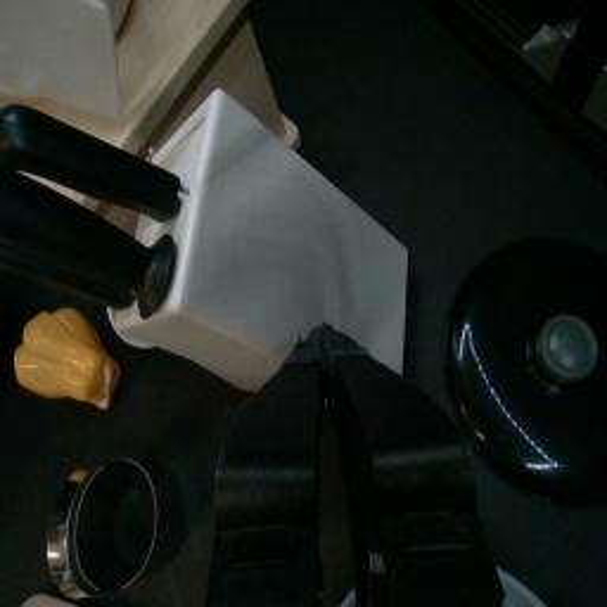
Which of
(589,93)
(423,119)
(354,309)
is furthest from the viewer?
(423,119)

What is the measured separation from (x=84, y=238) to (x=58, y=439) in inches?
8.53

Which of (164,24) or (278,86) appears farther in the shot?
(278,86)

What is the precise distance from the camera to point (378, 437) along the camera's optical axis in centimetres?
7.9

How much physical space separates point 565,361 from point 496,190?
91mm

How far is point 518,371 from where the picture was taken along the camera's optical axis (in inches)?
7.77

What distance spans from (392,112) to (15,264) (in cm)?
23.8

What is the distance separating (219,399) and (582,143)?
0.255m

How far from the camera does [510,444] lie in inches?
7.54

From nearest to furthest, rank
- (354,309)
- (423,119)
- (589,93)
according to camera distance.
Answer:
1. (354,309)
2. (589,93)
3. (423,119)

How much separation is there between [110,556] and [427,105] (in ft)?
0.994

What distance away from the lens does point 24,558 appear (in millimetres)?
252

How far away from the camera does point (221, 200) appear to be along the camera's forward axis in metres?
0.130

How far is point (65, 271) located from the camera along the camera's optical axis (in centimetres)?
11.0

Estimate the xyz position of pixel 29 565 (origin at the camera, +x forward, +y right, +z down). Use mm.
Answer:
(250, -187, 134)

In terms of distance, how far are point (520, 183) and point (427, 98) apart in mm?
78

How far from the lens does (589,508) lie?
182 mm

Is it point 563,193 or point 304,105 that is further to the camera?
point 304,105

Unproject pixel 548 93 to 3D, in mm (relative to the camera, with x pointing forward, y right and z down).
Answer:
(228, 151, -96)

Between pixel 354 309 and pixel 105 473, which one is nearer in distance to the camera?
pixel 354 309

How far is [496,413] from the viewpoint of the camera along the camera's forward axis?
0.643ft

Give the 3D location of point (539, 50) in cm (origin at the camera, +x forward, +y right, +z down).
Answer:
(22.4, 14.2, -11.4)

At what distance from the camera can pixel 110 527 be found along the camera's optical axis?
0.238m
